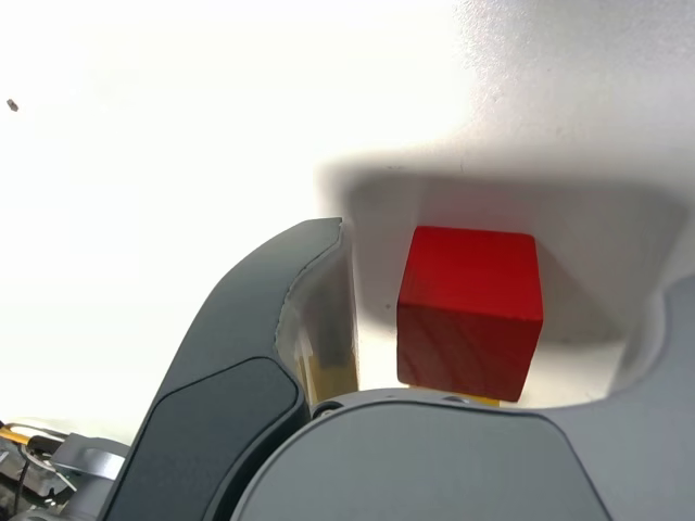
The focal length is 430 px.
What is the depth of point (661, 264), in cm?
13.3
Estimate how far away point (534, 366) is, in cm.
17.8
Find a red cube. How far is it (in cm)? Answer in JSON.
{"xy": [493, 270], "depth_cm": 12.3}
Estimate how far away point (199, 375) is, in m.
0.073
